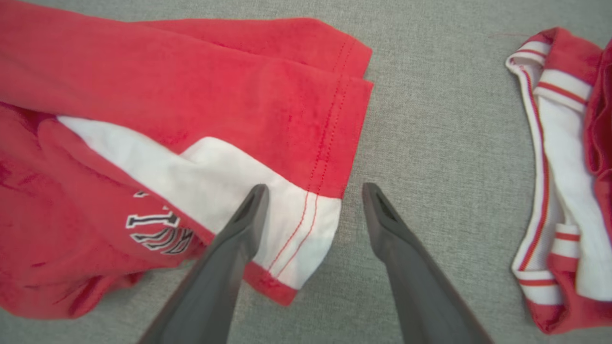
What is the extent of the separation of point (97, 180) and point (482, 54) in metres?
0.245

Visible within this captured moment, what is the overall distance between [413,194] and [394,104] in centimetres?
6.0

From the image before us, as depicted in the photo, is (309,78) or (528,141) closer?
(309,78)

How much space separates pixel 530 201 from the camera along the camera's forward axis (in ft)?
0.450

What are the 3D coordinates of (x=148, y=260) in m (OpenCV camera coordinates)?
(-0.067, 0.038, 0.099)

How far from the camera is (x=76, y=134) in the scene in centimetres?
10.8

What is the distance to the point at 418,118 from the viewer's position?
5.95 inches

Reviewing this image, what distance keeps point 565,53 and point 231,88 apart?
21.0 centimetres

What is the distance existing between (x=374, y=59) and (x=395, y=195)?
9.5cm

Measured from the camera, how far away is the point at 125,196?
9.6 centimetres

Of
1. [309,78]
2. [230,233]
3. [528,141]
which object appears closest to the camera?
[230,233]

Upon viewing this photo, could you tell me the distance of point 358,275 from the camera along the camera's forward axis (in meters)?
0.131

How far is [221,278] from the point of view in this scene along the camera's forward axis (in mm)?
67

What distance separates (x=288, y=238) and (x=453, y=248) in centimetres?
9.8

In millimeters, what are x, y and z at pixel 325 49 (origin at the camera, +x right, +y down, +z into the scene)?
(12, -71, 138)

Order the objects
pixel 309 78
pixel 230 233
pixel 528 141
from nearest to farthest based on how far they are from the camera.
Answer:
pixel 230 233
pixel 309 78
pixel 528 141

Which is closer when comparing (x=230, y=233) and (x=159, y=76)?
(x=230, y=233)

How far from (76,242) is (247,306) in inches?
3.44

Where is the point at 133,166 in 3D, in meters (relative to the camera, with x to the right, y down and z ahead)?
(-0.070, -0.002, 0.095)

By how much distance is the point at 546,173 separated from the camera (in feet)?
0.455

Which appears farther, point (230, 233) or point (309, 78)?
point (309, 78)

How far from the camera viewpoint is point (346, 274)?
131 millimetres

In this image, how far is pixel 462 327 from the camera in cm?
5.3
